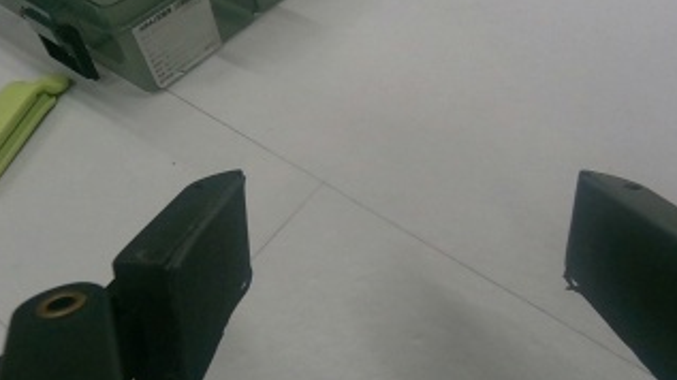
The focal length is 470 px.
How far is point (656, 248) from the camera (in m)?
0.075
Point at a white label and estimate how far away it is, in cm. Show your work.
Position in the image: (178, 37)
Edge pixels: (145, 60), (211, 13)
Apparent span = sqrt((211 - 145)^2 + (60 - 13)^2) = 81 px
Actual span: about 3.3 cm
Depth = focal length * actual span / apparent span = 470 * 3.3 / 81 = 19.1 cm
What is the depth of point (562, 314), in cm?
13.5
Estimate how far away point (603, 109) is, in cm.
18.3
